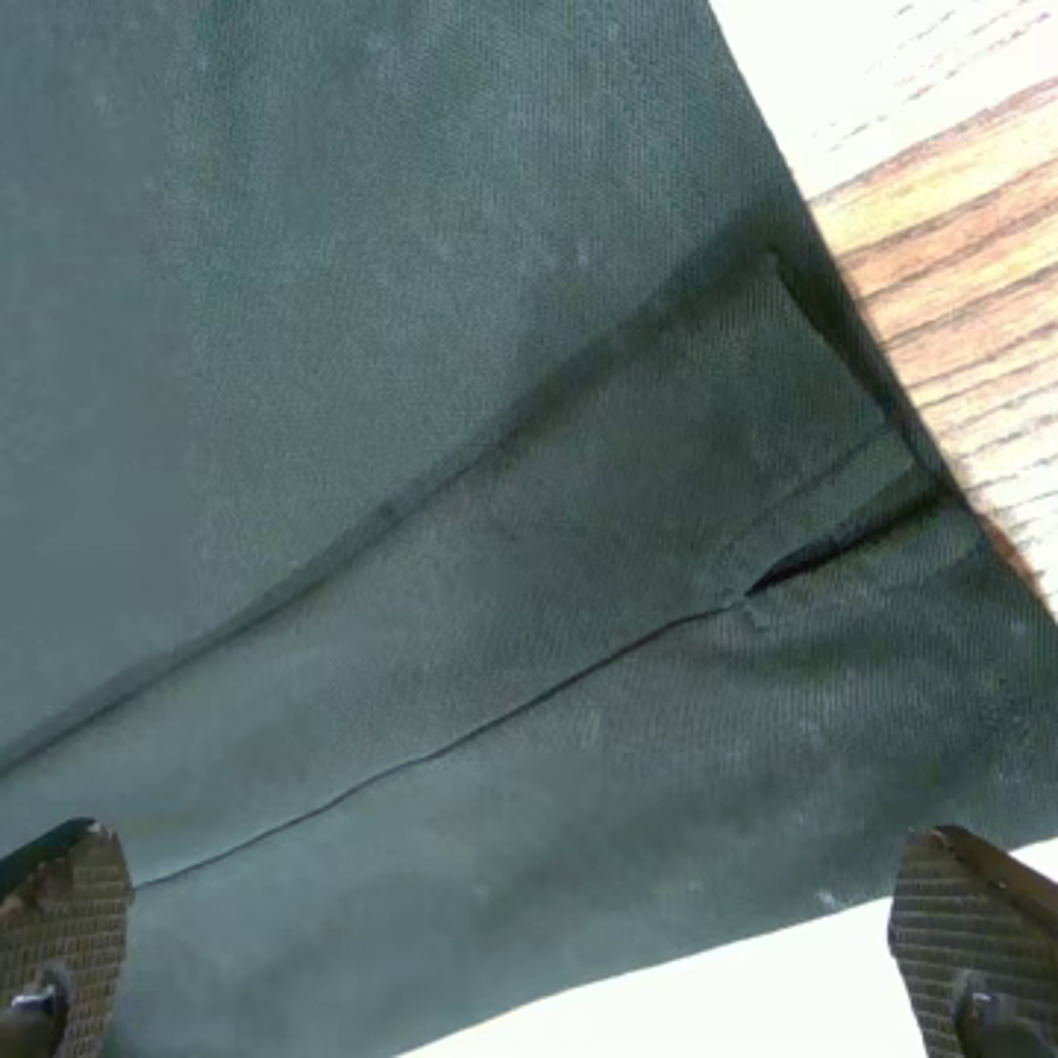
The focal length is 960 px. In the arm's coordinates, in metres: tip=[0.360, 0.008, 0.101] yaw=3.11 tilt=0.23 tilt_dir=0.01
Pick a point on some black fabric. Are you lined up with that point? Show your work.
Black fabric: pixel (265, 471)
Going straight down, the gripper lands at: (637, 476)
Gap right in the picture ~ -0.082 m
Gap up in the picture ~ -0.009 m
Picture right, in the arm's axes = (cos(yaw), sin(yaw)) = (cos(3.11), sin(3.11)) = (-1.000, 0.032)
Picture up, in the arm's axes = (-sin(yaw), cos(yaw)) = (-0.032, -1.000)
Move = gap right * picture right + gap up * picture up = -0.082 * (-1.000, 0.032) + (-0.009) * (-0.032, -1.000) = (0.082, 0.006) m
New position = tip + move = (0.360, 0.008) + (0.082, 0.006) = (0.442, 0.014) m
Distance to move = sqrt(0.082**2 + 0.006**2) = 0.082 m
Lined up (within 0.02 m)? 0.082 >= 0.02, so no
